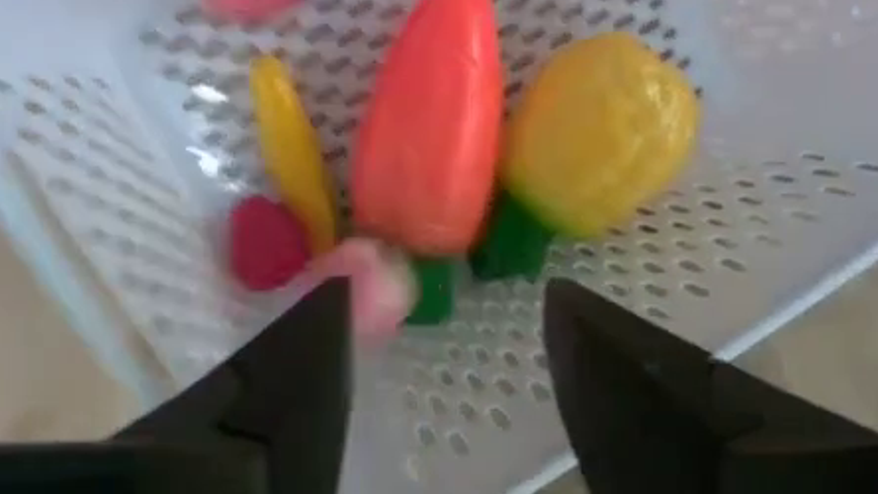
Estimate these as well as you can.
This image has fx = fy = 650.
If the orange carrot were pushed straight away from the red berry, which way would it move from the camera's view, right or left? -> Right
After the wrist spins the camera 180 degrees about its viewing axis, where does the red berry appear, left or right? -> Right
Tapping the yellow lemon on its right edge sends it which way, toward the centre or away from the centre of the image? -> Toward the centre
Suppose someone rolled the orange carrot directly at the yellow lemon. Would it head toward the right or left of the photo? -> Right
